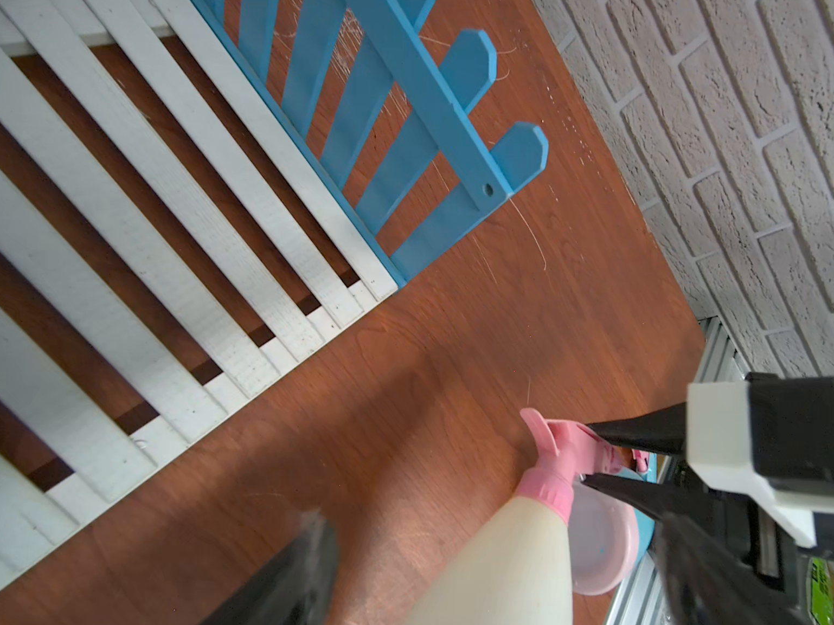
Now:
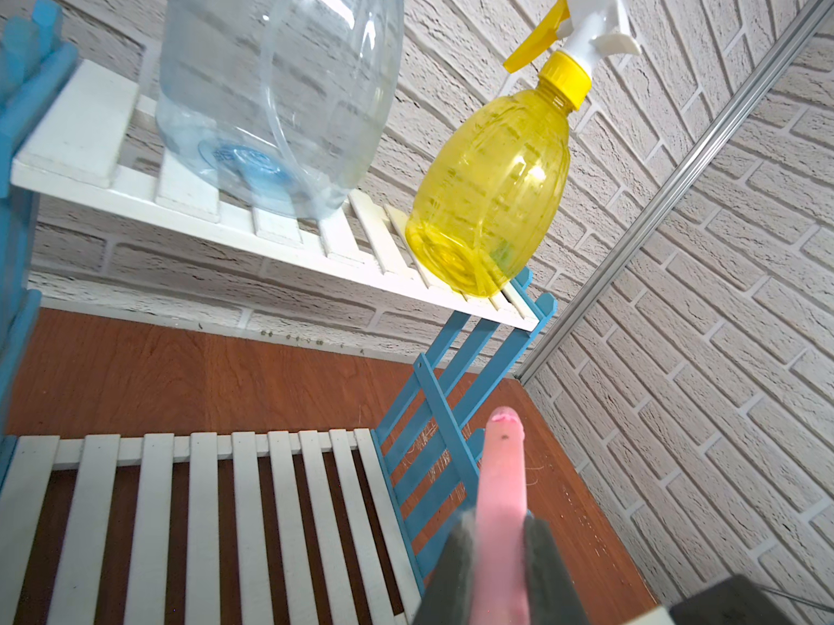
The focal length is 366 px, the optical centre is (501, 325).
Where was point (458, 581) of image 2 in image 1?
on the gripper
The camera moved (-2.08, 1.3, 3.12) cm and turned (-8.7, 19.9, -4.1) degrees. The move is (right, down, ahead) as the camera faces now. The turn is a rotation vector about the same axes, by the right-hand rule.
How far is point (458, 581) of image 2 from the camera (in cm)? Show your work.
In image 1: it moves with the camera, so can't triangulate
Depth by eye: about 7.1 cm
